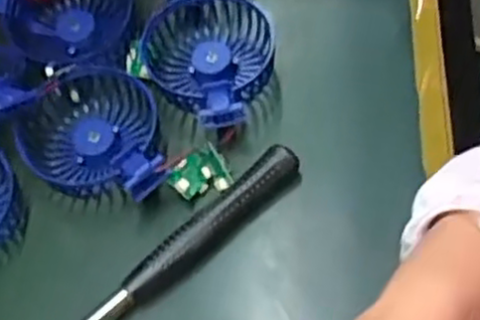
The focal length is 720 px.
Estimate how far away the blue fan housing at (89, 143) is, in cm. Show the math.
Edges: (13, 135), (160, 135)
True size: about 9.8 cm
Apparent size = 160 - 13 = 147 px
Distance = focal length * true size / apparent size = 720 * 9.8 / 147 = 48.0 cm
